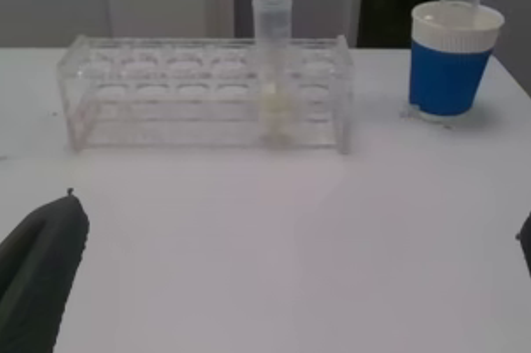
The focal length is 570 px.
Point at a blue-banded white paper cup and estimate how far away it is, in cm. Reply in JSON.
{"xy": [458, 27], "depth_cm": 48.0}
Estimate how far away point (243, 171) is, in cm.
46.5
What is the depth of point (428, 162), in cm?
47.4
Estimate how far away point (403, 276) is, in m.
0.366
